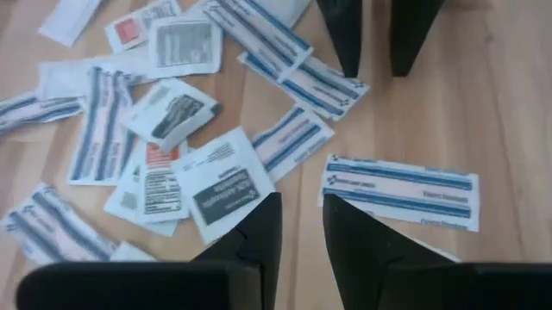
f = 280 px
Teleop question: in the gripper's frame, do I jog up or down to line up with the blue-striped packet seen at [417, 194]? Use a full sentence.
To aim directly at the blue-striped packet seen at [417, 194], the end effector must shift, in its own frame, down.
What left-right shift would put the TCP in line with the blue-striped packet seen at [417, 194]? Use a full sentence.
Centering the tool tip on the blue-striped packet seen at [417, 194] calls for a sideways translation of 0.072 m right.
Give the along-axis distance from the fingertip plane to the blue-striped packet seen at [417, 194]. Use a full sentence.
The approach-axis offset between the TCP and the blue-striped packet seen at [417, 194] is 0.051 m.
